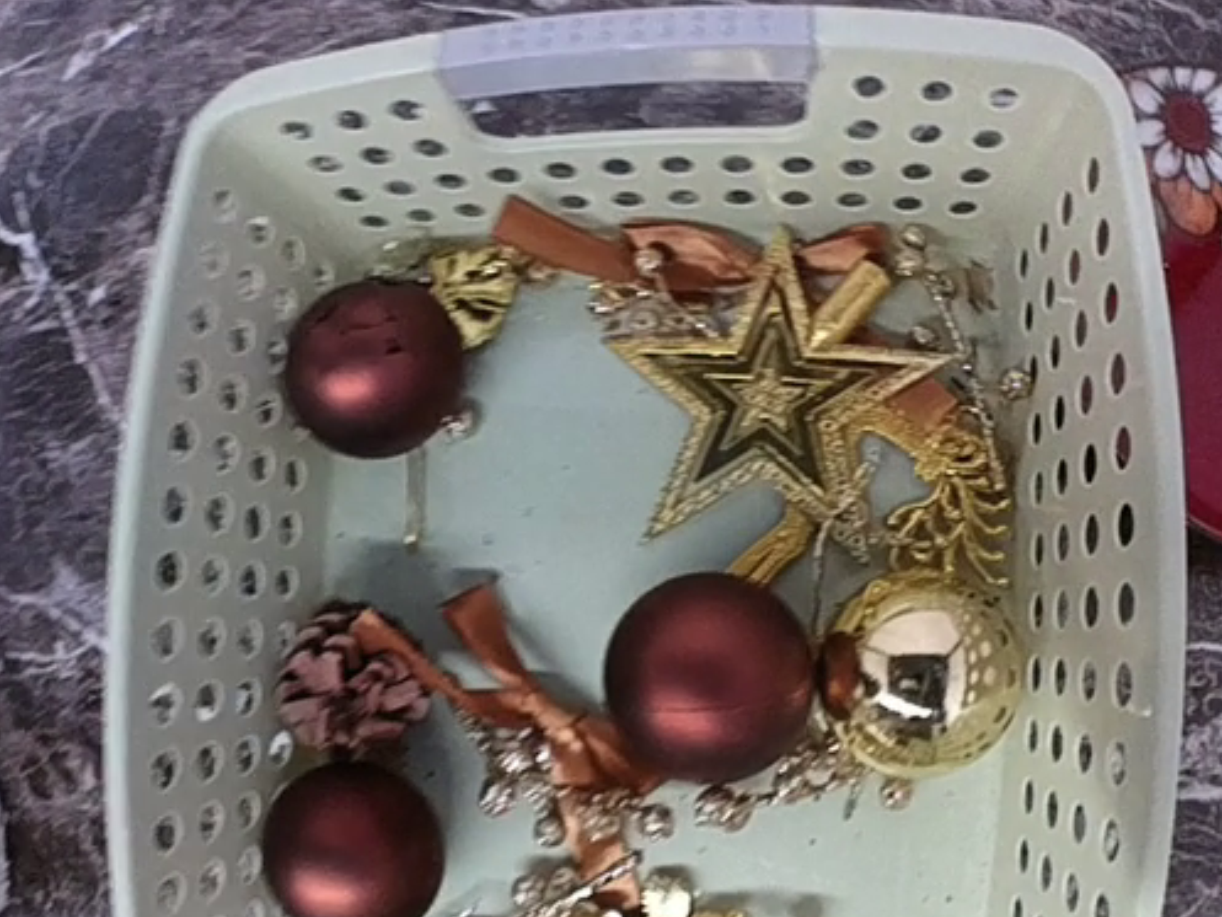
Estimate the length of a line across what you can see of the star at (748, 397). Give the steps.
Real size ≈ 7.1 cm
Opposite edges: (615, 339), (856, 445)
Size in pixels = sqrt((856 - 615)^2 + (445 - 339)^2) = 263 px
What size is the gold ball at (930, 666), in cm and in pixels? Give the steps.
Real size ≈ 4.7 cm
Opposite edges: (924, 569), (938, 772)
Size in pixels = sqrt((938 - 924)^2 + (772 - 569)^2) = 203 px
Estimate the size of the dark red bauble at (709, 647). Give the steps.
Real size ≈ 4.7 cm
Opposite edges: (709, 574), (709, 783)
Size in pixels = 783 - 574 = 209 px
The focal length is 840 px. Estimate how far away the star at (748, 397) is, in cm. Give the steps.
Depth = focal length * real size / size in pixels = 840 * 7.1 / 263 = 22.7 cm
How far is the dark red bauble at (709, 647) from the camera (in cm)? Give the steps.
Depth = focal length * real size / size in pixels = 840 * 4.7 / 209 = 18.9 cm
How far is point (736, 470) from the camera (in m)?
0.216
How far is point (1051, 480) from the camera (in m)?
0.179
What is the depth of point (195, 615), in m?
0.174
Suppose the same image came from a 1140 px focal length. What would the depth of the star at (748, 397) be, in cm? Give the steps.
Depth = focal length * real size / size in pixels = 1140 * 7.1 / 263 = 30.8 cm
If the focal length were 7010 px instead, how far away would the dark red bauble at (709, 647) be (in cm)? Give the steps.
Depth = focal length * real size / size in pixels = 7010 * 4.7 / 209 = 157.6 cm
